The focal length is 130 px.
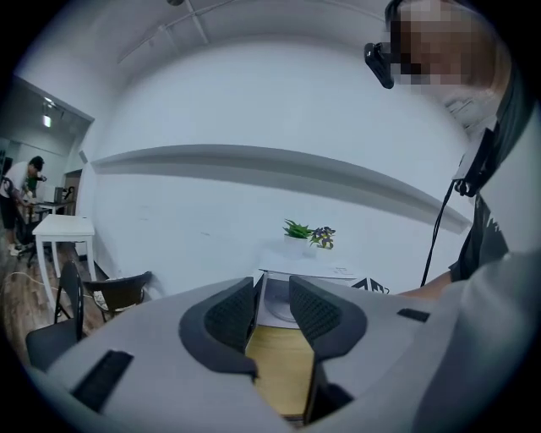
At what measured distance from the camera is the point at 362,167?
55.5 cm

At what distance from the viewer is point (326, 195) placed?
0.708 metres

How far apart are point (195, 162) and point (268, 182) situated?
52.4 centimetres

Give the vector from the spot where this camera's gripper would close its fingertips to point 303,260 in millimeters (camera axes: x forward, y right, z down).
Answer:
(435, 133, 147)

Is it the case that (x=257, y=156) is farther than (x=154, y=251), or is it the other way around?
(x=154, y=251)

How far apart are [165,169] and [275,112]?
2.859ft

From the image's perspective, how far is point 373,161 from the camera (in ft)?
1.777

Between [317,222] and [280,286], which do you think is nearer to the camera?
[280,286]

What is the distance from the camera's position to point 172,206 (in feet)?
2.482

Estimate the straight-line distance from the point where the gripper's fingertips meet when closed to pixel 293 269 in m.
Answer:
0.365

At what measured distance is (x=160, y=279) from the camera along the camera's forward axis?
752 millimetres

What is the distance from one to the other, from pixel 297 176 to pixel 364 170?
377 millimetres

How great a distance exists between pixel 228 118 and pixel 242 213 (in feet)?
1.804

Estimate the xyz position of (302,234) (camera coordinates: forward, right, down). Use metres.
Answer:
(0.535, 0.131, 0.080)

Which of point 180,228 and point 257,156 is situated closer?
point 257,156

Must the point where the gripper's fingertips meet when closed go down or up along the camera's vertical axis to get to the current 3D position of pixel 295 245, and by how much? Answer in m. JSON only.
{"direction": "down", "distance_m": 0.073}

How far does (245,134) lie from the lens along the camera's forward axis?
57.9cm

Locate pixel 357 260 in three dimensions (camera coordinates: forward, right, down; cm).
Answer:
(69.5, 54.0, 27.8)

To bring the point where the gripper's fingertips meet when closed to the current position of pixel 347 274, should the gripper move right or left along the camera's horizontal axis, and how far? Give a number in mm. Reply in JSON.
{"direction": "right", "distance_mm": 282}

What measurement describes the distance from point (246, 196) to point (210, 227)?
298 mm

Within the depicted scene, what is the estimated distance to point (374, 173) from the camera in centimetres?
56.5

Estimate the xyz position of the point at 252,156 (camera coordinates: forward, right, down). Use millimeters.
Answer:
(698, -112, -345)

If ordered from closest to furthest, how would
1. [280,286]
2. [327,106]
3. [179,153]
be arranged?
[280,286]
[327,106]
[179,153]

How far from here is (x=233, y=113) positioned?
23.15 inches

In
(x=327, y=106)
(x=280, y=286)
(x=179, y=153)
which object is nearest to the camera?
(x=280, y=286)

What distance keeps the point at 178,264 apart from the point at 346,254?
1.110 meters

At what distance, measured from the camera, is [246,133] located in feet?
1.900
